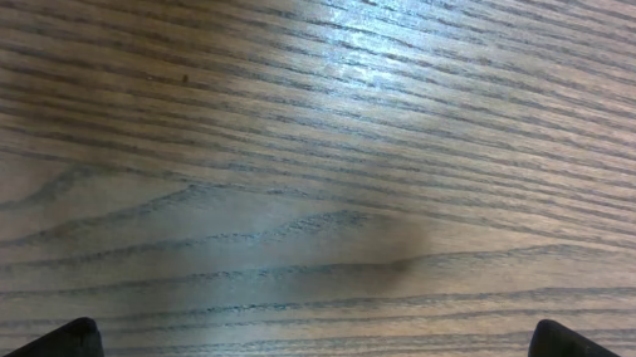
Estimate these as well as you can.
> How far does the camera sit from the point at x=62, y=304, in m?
Approximately 0.133 m.
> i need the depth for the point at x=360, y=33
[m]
It's about 0.113 m away.
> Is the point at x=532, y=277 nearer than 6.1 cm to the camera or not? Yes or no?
No
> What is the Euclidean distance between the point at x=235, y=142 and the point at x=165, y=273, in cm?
Roughly 5.1 cm.
